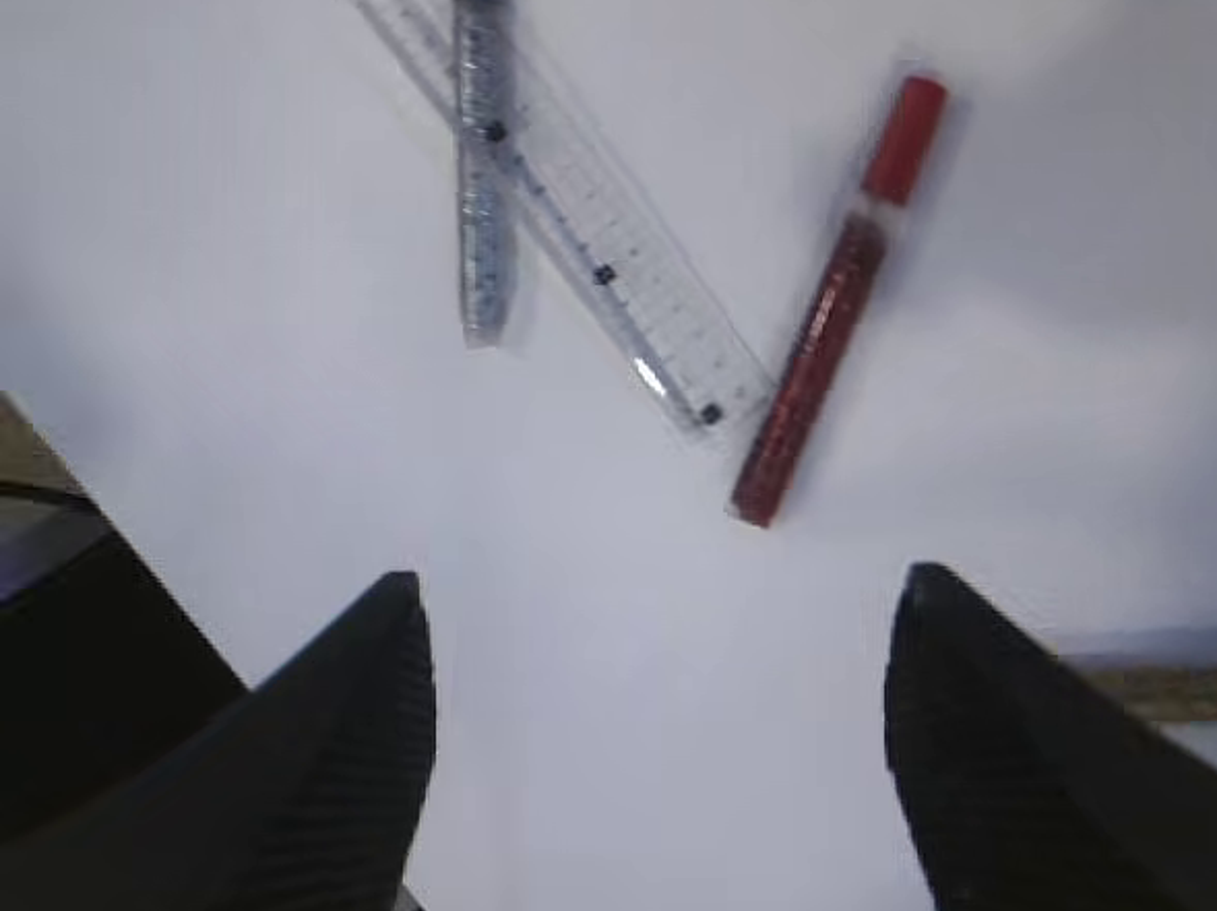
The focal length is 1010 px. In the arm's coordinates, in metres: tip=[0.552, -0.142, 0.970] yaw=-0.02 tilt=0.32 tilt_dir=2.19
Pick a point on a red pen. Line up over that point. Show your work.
Red pen: at (827, 331)
Spot straight below the gripper: (763, 368)
Error right in the picture ≈ 0.018 m
Error up in the picture ≈ 0.012 m
Picture right, in the arm's axes = (cos(yaw), sin(yaw)) = (cos(-0.02), sin(-0.02)) = (1.000, -0.020)
Picture up, in the arm's axes = (-sin(yaw), cos(yaw)) = (0.020, 1.000)
Move = error right × picture right + error up × picture up = 0.018 × (1.000, -0.020) + 0.012 × (0.020, 1.000) = (0.018, 0.012) m
Target = tip + move = (0.552, -0.142) + (0.018, 0.012) = (0.570, -0.130) m
Distance to move = √(0.018² + 0.012²) = 0.022 m
Lined up before moving (within 0.02 m)? 0.022 ≥ 0.02, so no
